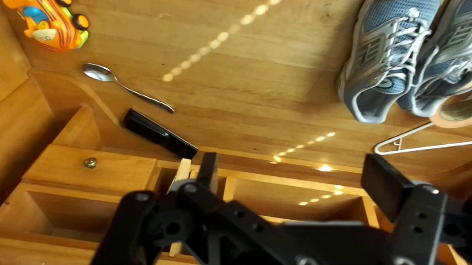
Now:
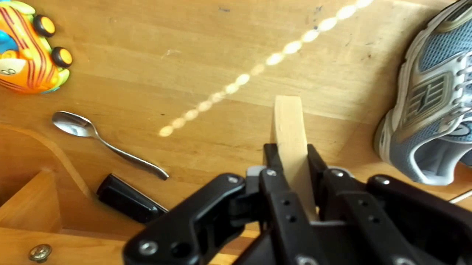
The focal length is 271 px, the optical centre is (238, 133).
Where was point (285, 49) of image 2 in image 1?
[255, 11]
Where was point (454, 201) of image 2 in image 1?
[406, 133]
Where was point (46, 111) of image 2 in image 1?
[76, 62]
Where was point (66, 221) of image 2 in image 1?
[105, 141]
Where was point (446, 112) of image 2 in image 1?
[376, 69]
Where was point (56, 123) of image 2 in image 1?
[85, 72]
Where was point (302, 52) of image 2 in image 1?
[270, 13]
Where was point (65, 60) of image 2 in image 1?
[83, 25]
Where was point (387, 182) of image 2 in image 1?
on the gripper
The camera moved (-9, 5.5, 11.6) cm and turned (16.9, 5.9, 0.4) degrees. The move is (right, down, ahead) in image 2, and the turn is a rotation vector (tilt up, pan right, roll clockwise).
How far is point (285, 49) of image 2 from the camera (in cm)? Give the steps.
Match in image 1: (255, 11)
Lens distortion: small
With the camera's turn undone = (255, 11) rotated by (-16.9, -5.9, -0.4) degrees = (226, 98)
Shift in x = 226 - 285 = -59 px
Pixels from centre = 226 - 238 = -12 px
Depth = (focal length · move right - pixels from centre · move ahead) / shift = (271 · (-9) - (-12) · 11.6) / (-59) = (-2439 - (-139.2)) / (-59) = -2299.8 / (-59) = 39.0 cm
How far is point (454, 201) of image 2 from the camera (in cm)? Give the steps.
Match in image 1: (406, 133)
Lens distortion: small
With the camera's turn undone = (406, 133) rotated by (-16.9, -5.9, -0.4) degrees = (376, 212)
Shift in x = 376 - 454 = -78 px
Pixels from centre = 376 - 238 = 138 px
Depth = (focal length · move right - pixels from centre · move ahead) / shift = (271 · (-9) - 138 · 11.6) / (-78) = (-2439 - 1600.8) / (-78) = -4039.8 / (-78) = 51.8 cm
